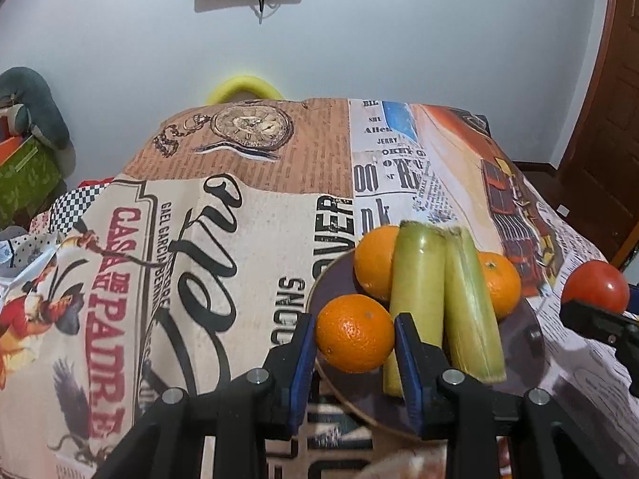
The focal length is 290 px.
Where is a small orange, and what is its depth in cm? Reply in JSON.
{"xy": [355, 336], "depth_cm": 10.6}
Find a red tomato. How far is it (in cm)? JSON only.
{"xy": [596, 283], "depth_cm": 12.1}
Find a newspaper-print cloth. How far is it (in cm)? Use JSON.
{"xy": [192, 266], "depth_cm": 21.8}
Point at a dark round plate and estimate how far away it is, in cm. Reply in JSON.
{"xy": [360, 392], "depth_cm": 16.1}
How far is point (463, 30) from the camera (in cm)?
101.0
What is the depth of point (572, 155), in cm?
160.2
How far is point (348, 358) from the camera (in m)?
0.104
